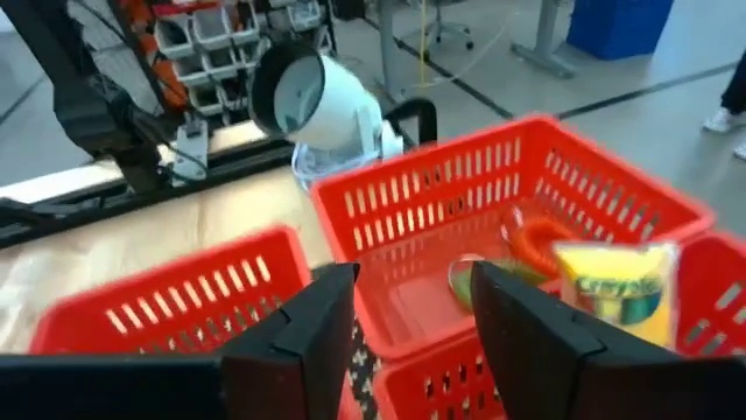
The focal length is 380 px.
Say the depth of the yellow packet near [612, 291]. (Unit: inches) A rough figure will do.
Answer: ~4 inches
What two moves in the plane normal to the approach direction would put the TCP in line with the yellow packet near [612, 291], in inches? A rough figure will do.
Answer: 2 inches to the right, 0 inches down
